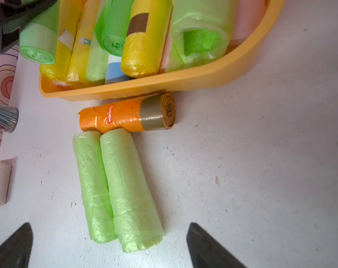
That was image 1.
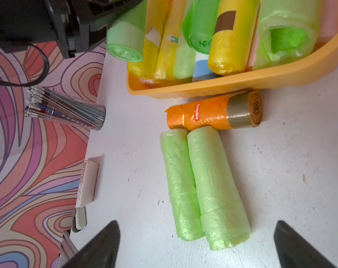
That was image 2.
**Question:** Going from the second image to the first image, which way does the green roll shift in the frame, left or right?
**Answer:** left

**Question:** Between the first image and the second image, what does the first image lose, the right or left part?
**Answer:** left

